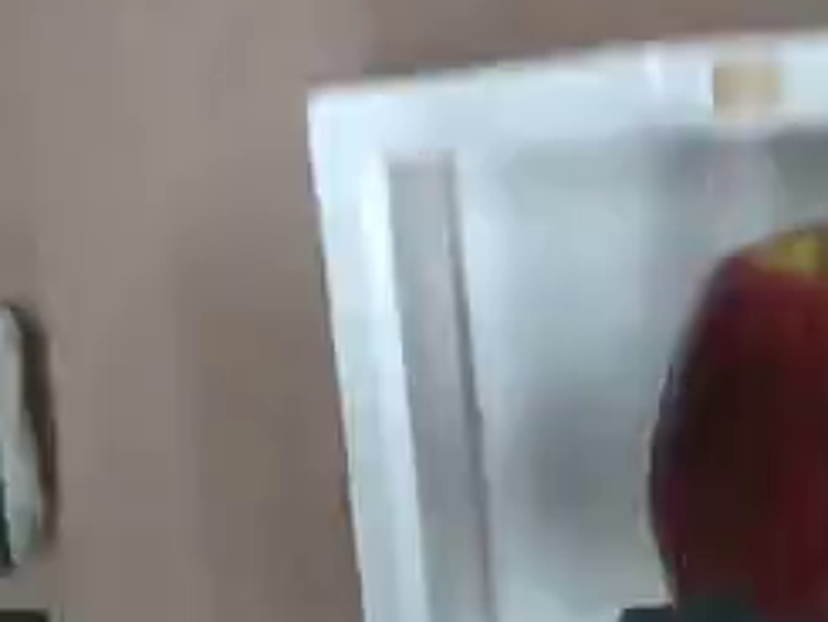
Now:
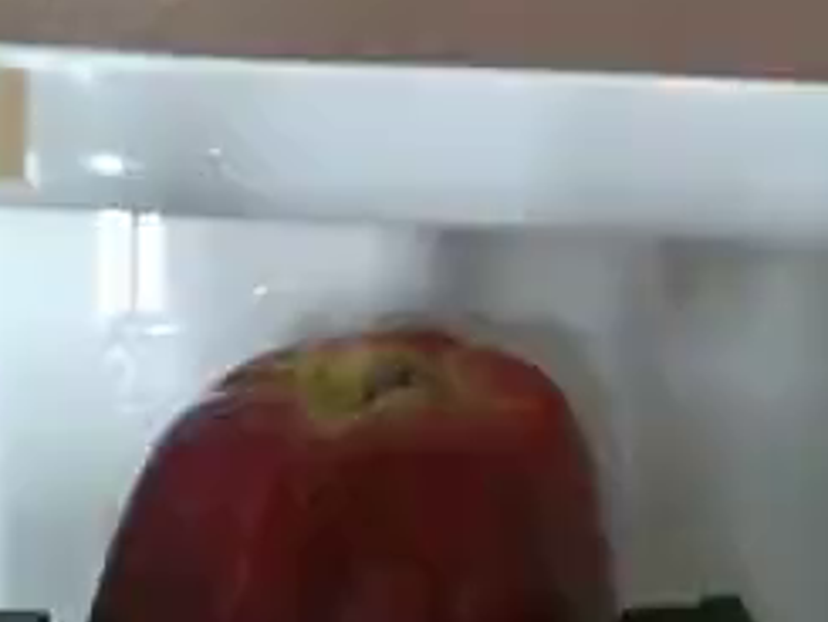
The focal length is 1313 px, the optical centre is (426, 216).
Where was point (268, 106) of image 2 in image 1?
out of view
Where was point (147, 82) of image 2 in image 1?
out of view
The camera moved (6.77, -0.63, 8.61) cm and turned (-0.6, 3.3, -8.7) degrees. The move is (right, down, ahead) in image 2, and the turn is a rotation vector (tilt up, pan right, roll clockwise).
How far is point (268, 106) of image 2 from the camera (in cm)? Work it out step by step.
Same point in image 1: out of view, so can't triangulate
Depth ≈ 9.2 cm
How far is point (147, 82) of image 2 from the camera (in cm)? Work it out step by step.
Same point in image 1: out of view, so can't triangulate
Depth ≈ 9.2 cm
